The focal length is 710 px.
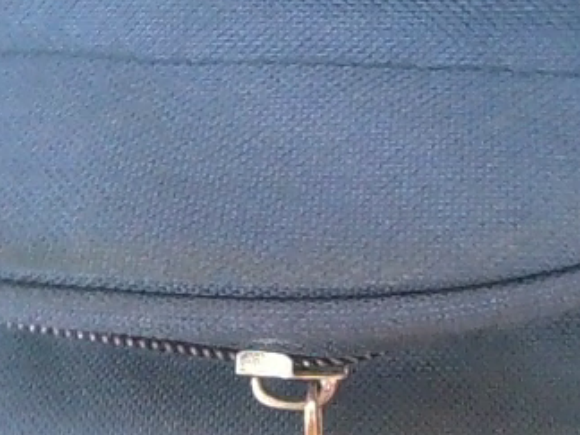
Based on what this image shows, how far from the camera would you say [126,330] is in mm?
90

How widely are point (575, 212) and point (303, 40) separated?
40 millimetres

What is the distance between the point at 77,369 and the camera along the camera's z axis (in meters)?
0.101

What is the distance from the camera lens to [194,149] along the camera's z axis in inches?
3.54

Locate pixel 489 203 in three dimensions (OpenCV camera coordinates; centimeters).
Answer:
(2.5, -0.2, 8.7)

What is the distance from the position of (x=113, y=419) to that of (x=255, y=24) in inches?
2.31

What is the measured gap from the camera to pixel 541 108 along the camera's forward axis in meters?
0.088

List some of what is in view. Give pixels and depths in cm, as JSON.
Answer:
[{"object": "zip slider", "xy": [272, 364], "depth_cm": 8.9}]

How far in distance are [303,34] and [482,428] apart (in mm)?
61

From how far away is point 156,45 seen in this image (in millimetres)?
90

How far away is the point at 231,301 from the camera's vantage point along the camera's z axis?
8.9 cm

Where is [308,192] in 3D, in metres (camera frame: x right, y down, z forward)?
(0.002, -0.003, 0.088)

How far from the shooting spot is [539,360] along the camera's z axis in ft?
0.321

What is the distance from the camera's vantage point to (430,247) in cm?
8.7
